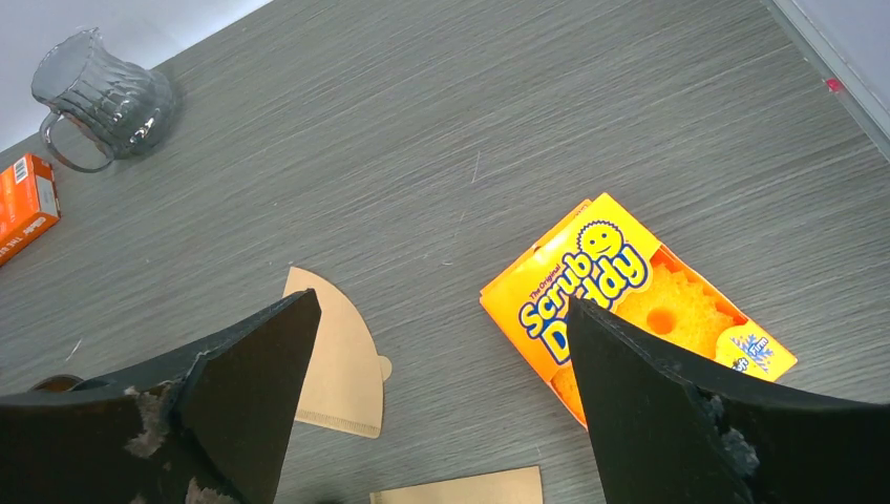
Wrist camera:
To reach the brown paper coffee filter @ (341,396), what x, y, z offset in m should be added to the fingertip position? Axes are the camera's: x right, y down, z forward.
[-0.077, 0.090, 0.190]

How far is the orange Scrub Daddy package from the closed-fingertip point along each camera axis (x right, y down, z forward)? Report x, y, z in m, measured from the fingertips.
[0.094, -0.012, 0.118]

